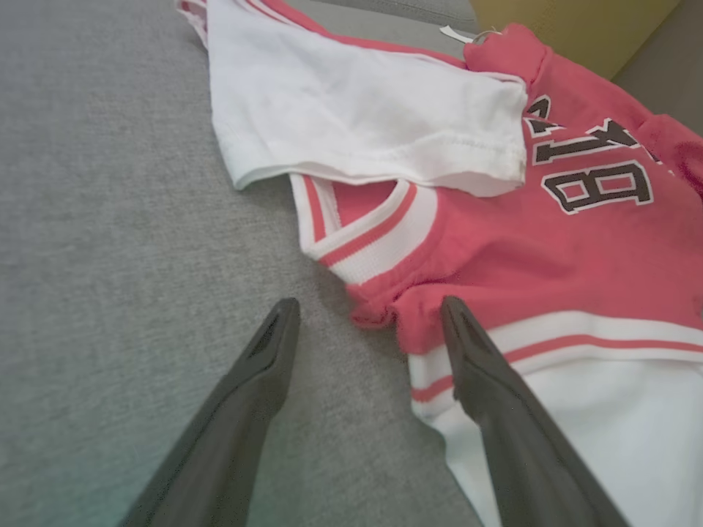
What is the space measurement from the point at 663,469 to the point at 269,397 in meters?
0.14

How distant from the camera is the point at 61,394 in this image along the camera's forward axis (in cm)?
8.2

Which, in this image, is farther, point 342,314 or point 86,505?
point 342,314

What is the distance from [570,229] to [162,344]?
0.579ft

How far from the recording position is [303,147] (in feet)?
0.45

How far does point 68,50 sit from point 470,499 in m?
0.22

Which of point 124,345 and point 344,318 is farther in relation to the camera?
point 344,318

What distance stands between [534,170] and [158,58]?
0.18m

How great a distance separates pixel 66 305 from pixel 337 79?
5.04 inches

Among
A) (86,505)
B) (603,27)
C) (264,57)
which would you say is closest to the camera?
(86,505)

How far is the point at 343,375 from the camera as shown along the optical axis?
105mm

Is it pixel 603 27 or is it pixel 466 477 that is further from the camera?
pixel 603 27

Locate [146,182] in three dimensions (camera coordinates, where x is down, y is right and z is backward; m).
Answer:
(-0.026, -0.066, -0.119)

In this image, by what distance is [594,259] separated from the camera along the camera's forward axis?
16.1 cm

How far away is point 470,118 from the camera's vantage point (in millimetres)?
146

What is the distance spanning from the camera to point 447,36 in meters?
0.32

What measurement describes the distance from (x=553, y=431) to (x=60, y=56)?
20.2 cm

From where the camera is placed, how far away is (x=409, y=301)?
0.10 metres

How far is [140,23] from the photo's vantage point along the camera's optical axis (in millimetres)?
172

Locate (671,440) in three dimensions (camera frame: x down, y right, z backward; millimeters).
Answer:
(64, 115, -116)

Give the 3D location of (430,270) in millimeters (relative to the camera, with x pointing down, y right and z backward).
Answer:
(2, 25, -113)

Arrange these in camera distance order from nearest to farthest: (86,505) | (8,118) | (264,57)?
(86,505)
(8,118)
(264,57)

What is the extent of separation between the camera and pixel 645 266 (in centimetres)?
17.2
